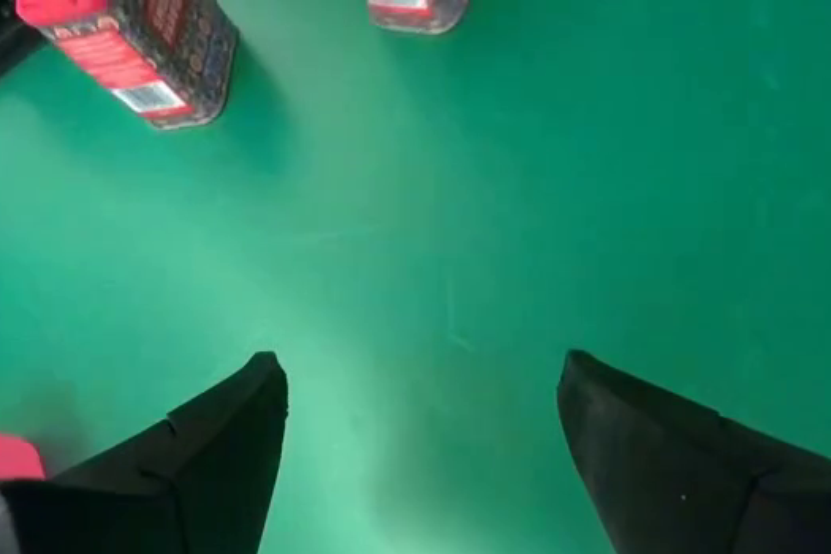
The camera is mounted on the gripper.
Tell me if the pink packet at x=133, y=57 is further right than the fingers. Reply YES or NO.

NO

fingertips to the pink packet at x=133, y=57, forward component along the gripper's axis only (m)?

0.142

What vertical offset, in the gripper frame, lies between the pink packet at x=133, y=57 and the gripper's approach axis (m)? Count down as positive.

-0.075

